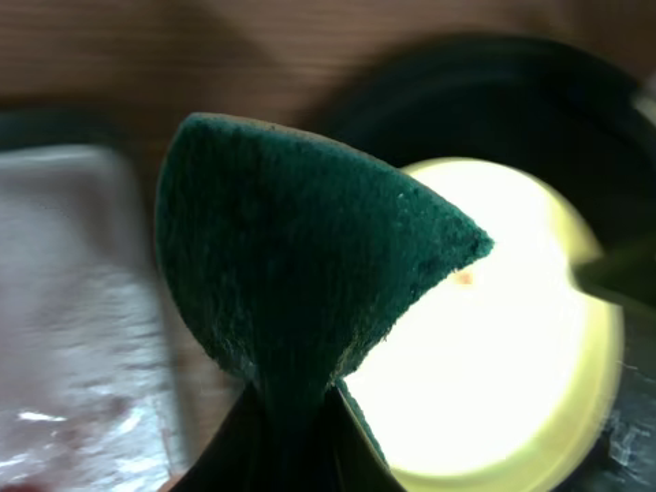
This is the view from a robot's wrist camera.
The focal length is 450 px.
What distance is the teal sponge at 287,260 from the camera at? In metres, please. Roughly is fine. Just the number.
0.08
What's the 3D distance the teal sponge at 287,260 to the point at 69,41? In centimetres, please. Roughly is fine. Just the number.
20
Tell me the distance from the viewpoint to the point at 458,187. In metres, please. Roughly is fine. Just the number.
0.26
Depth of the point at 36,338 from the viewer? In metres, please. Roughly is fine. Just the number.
0.18
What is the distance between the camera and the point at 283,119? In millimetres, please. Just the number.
238
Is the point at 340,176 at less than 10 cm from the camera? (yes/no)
Yes.
